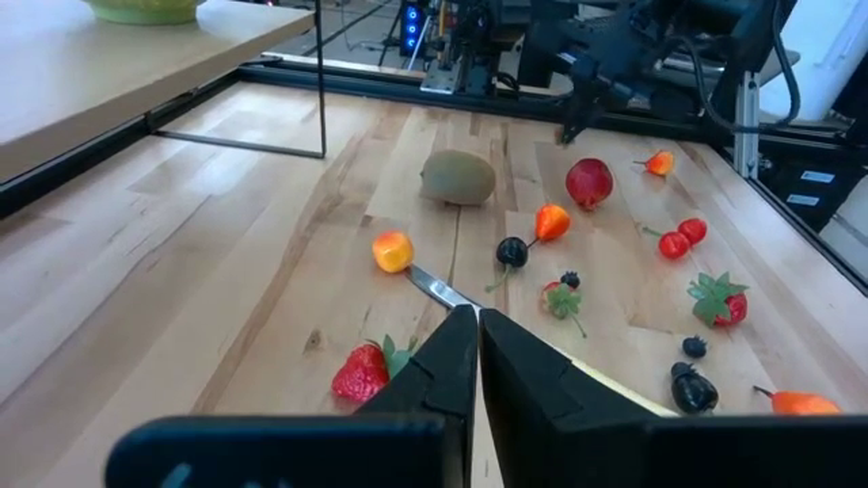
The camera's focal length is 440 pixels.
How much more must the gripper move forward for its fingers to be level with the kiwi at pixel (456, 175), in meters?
0.317
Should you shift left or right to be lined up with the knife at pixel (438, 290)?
left
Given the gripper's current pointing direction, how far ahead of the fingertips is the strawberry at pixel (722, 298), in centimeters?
19.4
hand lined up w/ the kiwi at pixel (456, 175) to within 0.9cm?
No
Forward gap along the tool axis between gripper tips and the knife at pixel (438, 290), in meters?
0.200
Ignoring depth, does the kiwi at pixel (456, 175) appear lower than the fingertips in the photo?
No
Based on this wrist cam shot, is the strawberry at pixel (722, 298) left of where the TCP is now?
No
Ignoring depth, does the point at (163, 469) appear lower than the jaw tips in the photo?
Yes
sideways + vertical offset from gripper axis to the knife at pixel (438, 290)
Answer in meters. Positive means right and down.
(-0.010, 0.085)
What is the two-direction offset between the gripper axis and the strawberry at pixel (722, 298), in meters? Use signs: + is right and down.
(0.199, 0.089)
